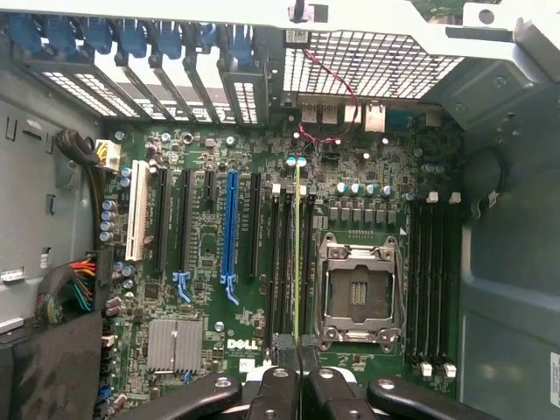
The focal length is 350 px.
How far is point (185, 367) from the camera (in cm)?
29.4
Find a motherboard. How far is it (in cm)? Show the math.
Pixel: (248, 236)
Edges: (114, 265), (460, 251)
Size in the image = √((460 − 114)² + (265 − 251)²) = 346 px
Actual size ≈ 30.7 cm
Distance from the camera = focal length × actual size ÷ size in the image = 350 × 30.7 ÷ 346 = 31.1 cm
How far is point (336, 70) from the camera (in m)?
0.24
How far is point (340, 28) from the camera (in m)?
0.16
